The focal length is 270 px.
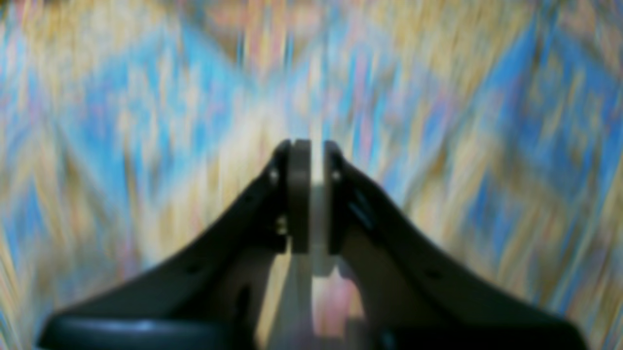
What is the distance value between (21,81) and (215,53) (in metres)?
0.125

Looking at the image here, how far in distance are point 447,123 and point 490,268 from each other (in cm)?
8.5

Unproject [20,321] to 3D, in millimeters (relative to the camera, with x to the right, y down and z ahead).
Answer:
(-141, 71, 126)

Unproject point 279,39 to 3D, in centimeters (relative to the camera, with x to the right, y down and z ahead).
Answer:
(-2.2, -9.2, 18.0)

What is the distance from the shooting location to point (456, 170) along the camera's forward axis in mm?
154

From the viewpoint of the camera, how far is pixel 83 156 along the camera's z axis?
0.153 meters

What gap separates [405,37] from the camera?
0.184 m

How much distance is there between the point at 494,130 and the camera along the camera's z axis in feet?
0.535

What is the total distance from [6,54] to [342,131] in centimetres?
23.2

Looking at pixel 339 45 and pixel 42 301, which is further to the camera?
pixel 339 45

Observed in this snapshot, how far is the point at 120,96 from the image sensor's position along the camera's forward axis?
0.165m

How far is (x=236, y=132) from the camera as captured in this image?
15.9 centimetres

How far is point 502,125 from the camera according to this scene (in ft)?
0.539

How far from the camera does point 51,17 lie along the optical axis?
183 mm

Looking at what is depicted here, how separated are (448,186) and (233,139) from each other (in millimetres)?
128

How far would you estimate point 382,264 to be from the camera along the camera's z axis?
0.064 meters

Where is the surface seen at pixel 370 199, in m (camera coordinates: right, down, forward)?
(0.017, 0.007, 0.079)

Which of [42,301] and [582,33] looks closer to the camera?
[42,301]

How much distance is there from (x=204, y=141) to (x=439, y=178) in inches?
5.46

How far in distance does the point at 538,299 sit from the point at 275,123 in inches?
6.66
